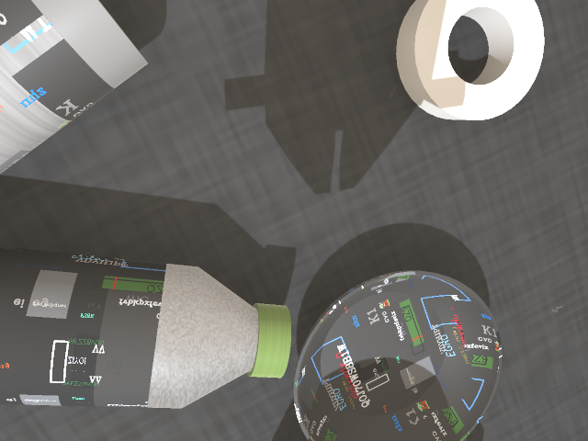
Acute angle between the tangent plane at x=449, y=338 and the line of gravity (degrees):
53°
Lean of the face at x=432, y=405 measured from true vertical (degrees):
47°
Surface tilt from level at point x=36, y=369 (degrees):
6°
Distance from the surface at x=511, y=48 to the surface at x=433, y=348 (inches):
5.9 inches
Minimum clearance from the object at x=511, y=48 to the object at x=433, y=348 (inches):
2.7 inches
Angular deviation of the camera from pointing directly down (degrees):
17°
